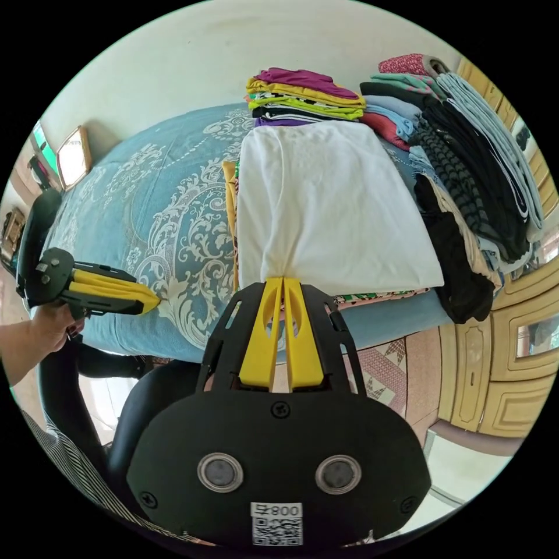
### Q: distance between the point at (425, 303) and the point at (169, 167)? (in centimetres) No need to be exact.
88 centimetres

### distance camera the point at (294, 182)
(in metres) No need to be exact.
0.26 metres

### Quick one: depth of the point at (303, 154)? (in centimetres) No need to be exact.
29 centimetres

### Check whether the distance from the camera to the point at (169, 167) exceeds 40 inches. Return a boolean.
false

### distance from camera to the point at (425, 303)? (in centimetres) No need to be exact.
29 centimetres

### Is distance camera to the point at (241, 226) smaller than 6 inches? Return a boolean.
false

